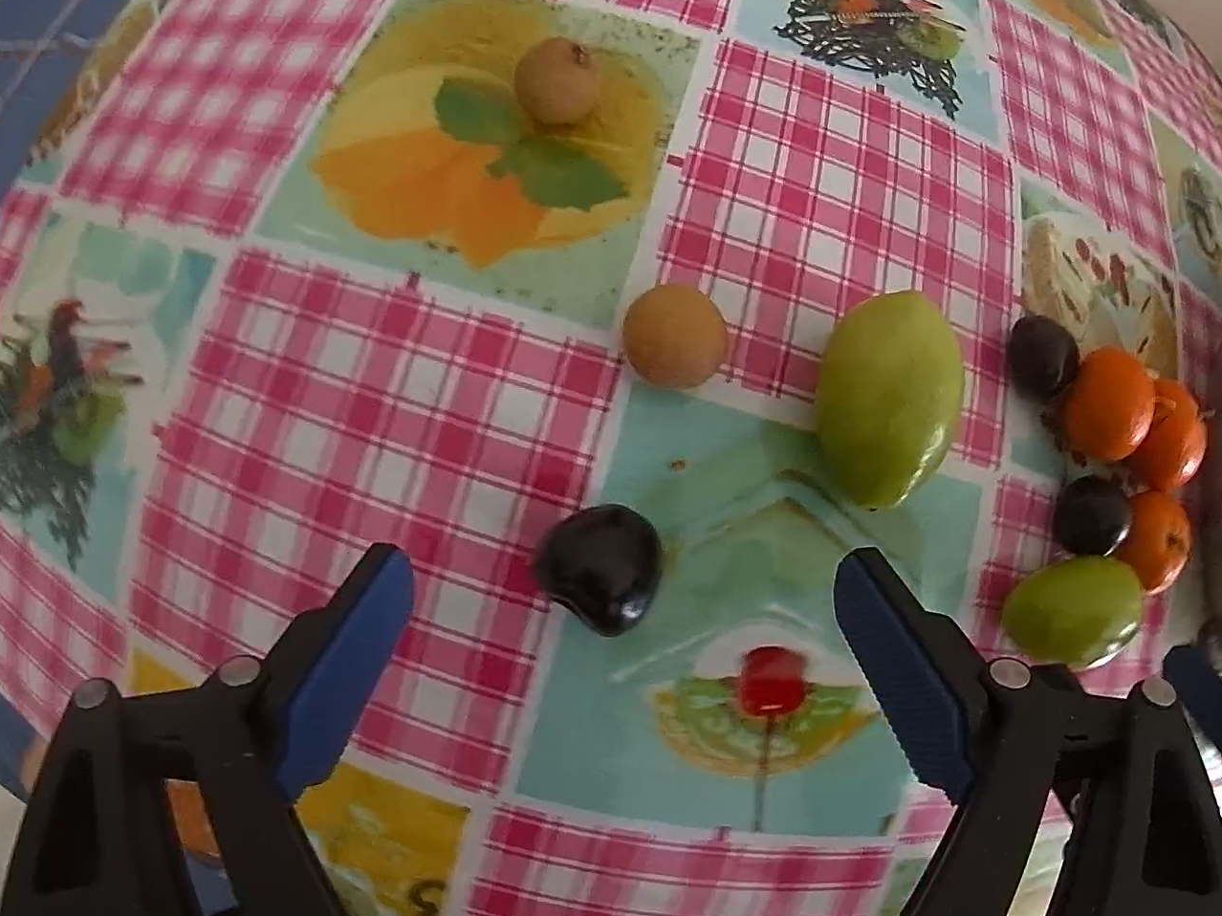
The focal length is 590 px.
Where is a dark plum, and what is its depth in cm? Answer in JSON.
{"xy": [599, 568], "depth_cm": 12.0}
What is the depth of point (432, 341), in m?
0.146
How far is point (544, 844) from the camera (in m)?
0.118
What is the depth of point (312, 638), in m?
0.071
